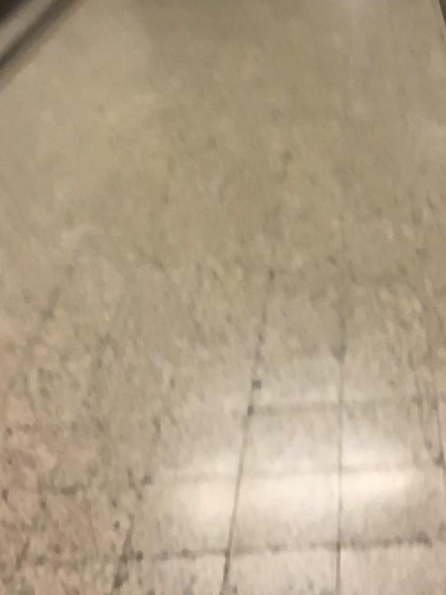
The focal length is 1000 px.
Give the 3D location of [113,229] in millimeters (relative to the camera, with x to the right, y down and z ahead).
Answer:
(-335, -208, 3072)

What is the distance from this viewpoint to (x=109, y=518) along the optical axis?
77.4 inches

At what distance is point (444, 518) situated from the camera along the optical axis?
181 centimetres

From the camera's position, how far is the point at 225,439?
210 cm

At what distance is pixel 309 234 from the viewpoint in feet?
9.28

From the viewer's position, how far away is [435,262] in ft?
8.51

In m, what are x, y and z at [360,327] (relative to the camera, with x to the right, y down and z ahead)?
(0.33, 0.07, 2.38)

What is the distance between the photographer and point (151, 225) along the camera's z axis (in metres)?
3.05

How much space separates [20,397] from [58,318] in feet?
1.11

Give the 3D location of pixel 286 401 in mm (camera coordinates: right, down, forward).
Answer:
(135, 221, 2177)

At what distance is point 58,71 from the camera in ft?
14.2

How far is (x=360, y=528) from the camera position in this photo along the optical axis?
1.83m

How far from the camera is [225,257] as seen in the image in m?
2.78
